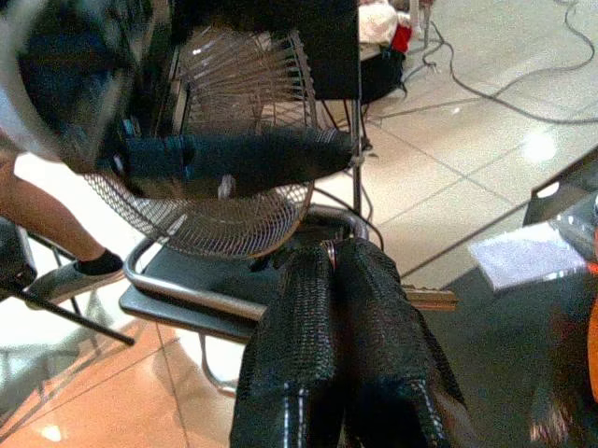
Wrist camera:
<question>What's the as-the-crow-flies distance from the point at (60, 394) to the point at (377, 267)?
1. 118.4 cm 2. 76.0 cm</question>
<answer>1</answer>
<question>Depth to the point at (186, 29), please.
1. 13.9 cm 2. 4.8 cm 3. 23.7 cm 4. 8.2 cm</question>
<answer>1</answer>
<question>In three-dimensional space, how far apart are the point at (479, 266) and the point at (434, 259)?
1. 62.1 cm 2. 38.5 cm</question>
<answer>1</answer>
<question>is the point at (60, 394) further away than 60 cm from cam
1. No 2. Yes</question>
<answer>2</answer>
<question>Can you tell how far the point at (309, 250) is from the camera?
1. 2.8 cm 2. 9.1 cm 3. 5.1 cm 4. 1.6 cm</question>
<answer>2</answer>
<question>The point at (479, 266) closer than 50 cm to the lens?
1. No 2. Yes</question>
<answer>2</answer>
<question>Depth comparison between the point at (377, 267) and the point at (134, 194): which is farther?
1. the point at (377, 267) 2. the point at (134, 194)</question>
<answer>2</answer>
<question>Along the viewing direction, how far away is the point at (434, 259)?
1. 161.9 cm 2. 93.7 cm</question>
<answer>2</answer>
